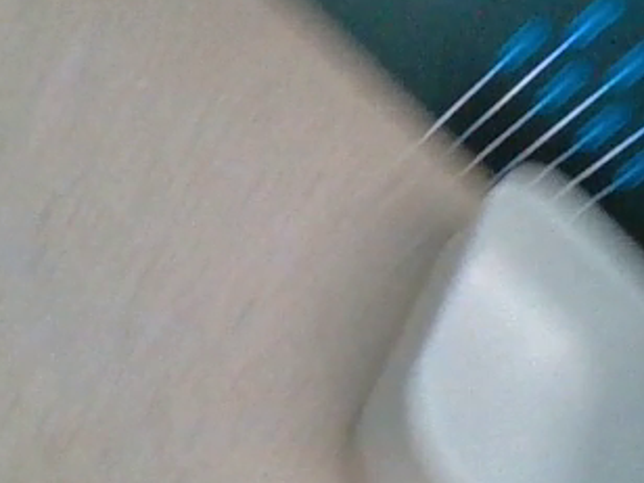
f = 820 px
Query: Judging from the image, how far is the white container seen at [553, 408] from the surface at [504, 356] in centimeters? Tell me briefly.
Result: Looks like 4 cm.
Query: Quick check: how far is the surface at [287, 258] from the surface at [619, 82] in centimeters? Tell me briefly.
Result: It comes to 25 cm.
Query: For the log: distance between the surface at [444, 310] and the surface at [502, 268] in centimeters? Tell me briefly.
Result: Close to 13 cm.
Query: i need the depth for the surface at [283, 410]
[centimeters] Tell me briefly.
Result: It's 37 cm away.
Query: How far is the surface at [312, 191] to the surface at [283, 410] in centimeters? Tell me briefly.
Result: Straight line: 15 cm.
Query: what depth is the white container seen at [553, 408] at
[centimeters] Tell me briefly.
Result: Roughly 48 cm from the viewpoint.
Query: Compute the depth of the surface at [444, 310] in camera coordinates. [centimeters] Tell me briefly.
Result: Its depth is about 38 cm.
